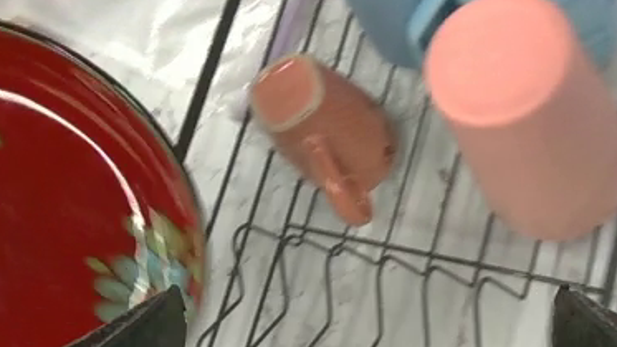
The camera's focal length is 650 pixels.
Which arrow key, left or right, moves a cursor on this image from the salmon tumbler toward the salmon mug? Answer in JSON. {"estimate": "left"}
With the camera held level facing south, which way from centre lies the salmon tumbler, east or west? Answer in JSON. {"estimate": "west"}
